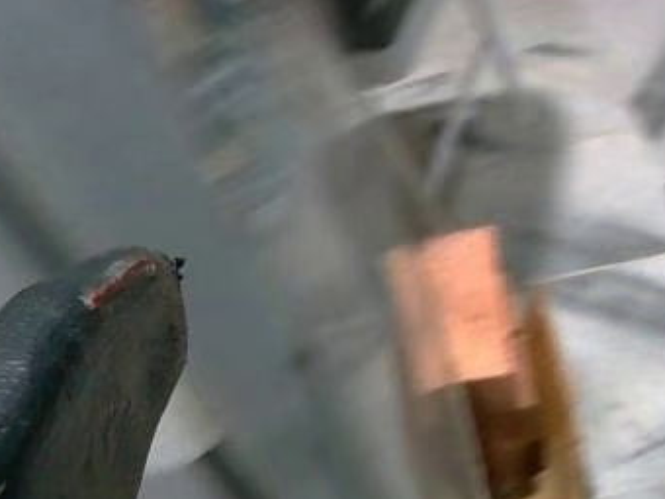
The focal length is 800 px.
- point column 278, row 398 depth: 9.5in
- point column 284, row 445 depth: 9.7in
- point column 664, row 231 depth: 40.8in
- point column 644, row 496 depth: 32.3in
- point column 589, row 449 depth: 34.2in
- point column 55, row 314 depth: 3.0in
